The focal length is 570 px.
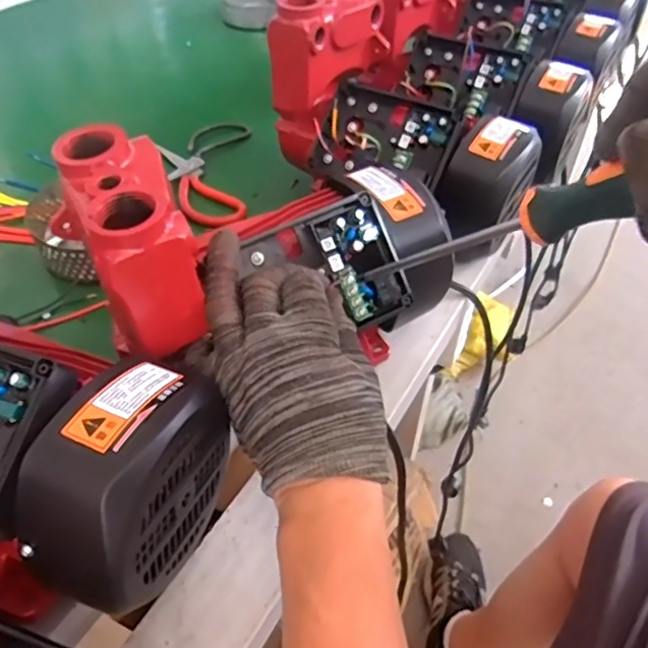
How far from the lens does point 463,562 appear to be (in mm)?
1028

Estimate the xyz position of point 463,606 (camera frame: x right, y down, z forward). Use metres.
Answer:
(0.226, 0.459, 0.941)

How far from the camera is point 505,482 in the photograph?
120.9 cm

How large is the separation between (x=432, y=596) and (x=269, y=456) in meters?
0.812

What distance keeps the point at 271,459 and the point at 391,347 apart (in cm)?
19.0

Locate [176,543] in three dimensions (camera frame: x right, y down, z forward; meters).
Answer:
(-0.082, 0.122, 0.321)

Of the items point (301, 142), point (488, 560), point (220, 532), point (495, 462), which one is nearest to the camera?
point (220, 532)

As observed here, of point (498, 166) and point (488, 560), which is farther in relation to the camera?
point (488, 560)

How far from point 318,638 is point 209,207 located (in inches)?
18.93

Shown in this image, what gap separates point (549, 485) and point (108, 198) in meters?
1.154

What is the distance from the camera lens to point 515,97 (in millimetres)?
572

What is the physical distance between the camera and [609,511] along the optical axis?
0.623 m

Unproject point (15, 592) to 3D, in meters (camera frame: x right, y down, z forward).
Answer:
(-0.165, 0.144, 0.308)

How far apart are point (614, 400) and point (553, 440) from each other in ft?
0.539

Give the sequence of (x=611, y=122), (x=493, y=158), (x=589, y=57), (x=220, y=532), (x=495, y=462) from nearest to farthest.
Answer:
(x=611, y=122)
(x=220, y=532)
(x=493, y=158)
(x=589, y=57)
(x=495, y=462)

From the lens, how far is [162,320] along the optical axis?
324 millimetres

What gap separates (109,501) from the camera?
0.834 ft

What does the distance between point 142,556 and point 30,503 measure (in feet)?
0.193

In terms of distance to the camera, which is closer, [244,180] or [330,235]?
[330,235]

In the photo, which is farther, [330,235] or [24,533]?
[330,235]

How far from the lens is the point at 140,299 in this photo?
0.308m

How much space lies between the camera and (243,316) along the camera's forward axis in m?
0.329

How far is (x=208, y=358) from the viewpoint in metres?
0.341
